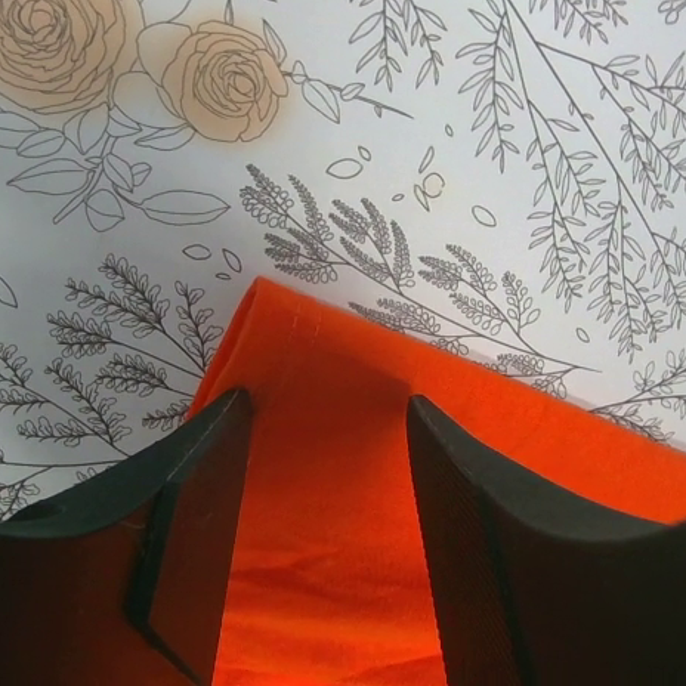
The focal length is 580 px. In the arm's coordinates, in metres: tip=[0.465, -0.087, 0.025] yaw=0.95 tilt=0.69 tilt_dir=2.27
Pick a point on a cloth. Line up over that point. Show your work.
Cloth: pixel (328, 605)
Spot straight below the gripper: (321, 402)
Offset right in the image ≈ 0.003 m
Offset up in the image ≈ -0.064 m
Image right, in the arm's axes = (cos(yaw), sin(yaw)) = (cos(0.95), sin(0.95)) = (0.582, 0.813)
Image up, in the arm's axes = (-sin(yaw), cos(yaw)) = (-0.813, 0.582)
Move = offset right × image right + offset up × image up = 0.003 × (0.582, 0.813) + (-0.064) × (-0.813, 0.582) = (0.054, -0.035) m
New position = tip + move = (0.465, -0.087) + (0.054, -0.035) = (0.519, -0.122) m
Distance to move = √(0.054² + (-0.035)²) = 0.064 m
Lined up to begin with (within 0.02 m)? 0.064 ≥ 0.02, so no
